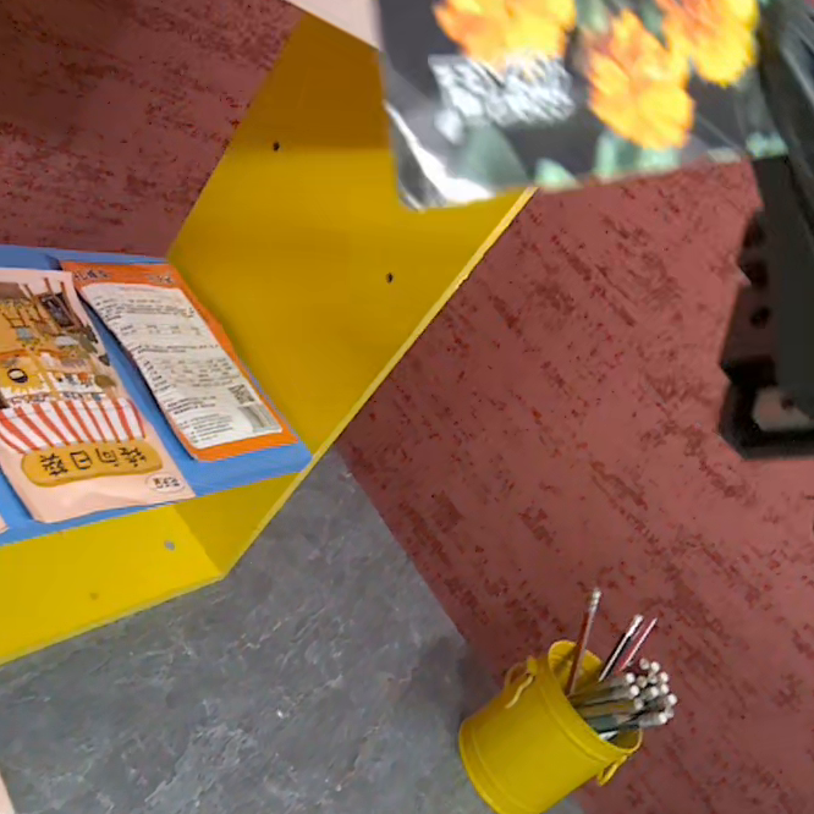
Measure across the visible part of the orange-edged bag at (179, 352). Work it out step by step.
True span: about 16.7 cm
Opposite edges: (118, 263), (248, 452)
Apparent span = sqrt((248 - 118)^2 + (452 - 263)^2) = 229 px
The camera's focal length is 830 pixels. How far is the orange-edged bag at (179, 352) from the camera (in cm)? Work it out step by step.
Distance from the camera = focal length * true span / apparent span = 830 * 16.7 / 229 = 60.5 cm
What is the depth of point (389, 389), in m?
0.941
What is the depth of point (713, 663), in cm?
73.6
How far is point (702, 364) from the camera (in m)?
0.730
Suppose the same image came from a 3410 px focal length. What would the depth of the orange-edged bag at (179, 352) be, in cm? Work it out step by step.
Distance from the camera = focal length * true span / apparent span = 3410 * 16.7 / 229 = 248.7 cm
